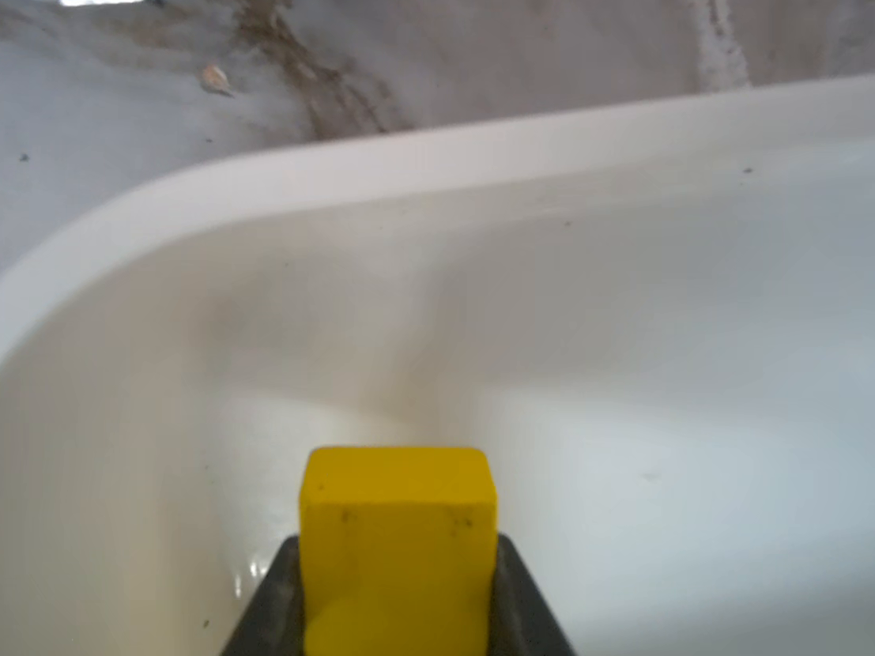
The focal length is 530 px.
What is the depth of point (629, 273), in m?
0.122
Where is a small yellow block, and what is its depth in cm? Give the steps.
Position in the image: (395, 510)
Endpoints: (303, 593), (490, 593)
Size in the image = 490 - 303 = 187 px
True size ≈ 2.7 cm
Depth = focal length · true size / size in the image = 530 · 2.7 / 187 = 7.7 cm
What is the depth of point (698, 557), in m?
0.136
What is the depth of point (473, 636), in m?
0.079
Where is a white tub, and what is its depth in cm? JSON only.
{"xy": [785, 326], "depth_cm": 12.6}
